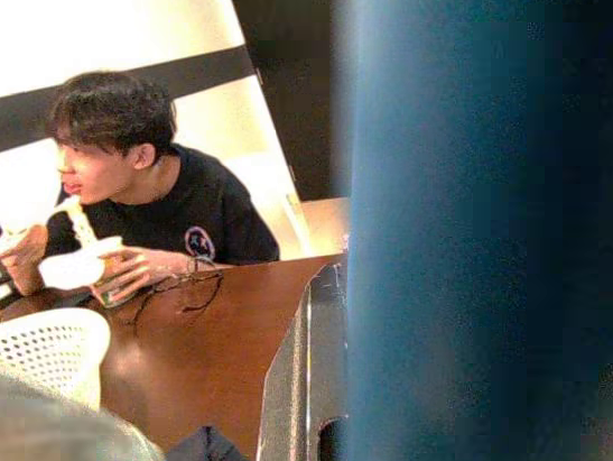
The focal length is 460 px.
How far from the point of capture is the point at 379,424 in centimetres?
6.9

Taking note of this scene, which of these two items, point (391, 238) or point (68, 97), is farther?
point (68, 97)

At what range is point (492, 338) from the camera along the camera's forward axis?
2.39 inches

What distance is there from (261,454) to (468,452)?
30 mm

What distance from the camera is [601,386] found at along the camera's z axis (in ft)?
0.22

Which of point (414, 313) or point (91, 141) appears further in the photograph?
point (91, 141)

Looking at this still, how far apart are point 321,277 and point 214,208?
0.88 m

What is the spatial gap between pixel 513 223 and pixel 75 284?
81.5cm

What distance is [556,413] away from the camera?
0.214 ft

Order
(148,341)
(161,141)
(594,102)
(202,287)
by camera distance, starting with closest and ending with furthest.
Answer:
(594,102) < (148,341) < (202,287) < (161,141)

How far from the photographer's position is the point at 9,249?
839 millimetres

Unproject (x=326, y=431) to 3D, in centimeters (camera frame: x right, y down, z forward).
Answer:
(0.3, 2.8, 6.5)

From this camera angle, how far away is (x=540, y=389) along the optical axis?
6.3cm

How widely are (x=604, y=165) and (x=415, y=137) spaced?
23 mm

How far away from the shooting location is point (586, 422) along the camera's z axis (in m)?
0.07

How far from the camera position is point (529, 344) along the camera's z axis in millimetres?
61

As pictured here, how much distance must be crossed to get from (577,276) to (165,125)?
2.969ft

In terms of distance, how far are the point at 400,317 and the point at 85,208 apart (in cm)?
100.1

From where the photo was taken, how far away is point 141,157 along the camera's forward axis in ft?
2.83

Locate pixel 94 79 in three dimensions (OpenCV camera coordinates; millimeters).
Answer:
(-382, -273, 807)

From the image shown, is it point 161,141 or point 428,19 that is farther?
point 161,141

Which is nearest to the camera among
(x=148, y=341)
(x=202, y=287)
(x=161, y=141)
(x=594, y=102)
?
(x=594, y=102)

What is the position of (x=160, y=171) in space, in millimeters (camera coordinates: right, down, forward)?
(-296, -121, 916)
